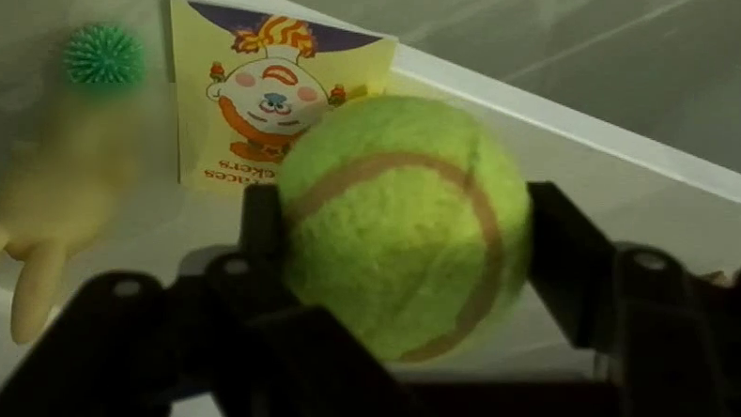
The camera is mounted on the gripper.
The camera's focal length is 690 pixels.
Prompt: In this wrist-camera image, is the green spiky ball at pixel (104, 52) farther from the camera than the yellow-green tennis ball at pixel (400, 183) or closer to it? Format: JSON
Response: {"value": "farther"}

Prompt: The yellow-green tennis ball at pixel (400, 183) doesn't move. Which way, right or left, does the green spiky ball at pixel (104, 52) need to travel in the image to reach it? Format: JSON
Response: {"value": "right"}

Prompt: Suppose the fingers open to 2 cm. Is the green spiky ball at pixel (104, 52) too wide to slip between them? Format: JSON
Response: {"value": true}

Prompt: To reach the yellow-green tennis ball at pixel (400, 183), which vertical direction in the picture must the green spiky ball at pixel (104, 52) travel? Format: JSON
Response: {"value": "down"}

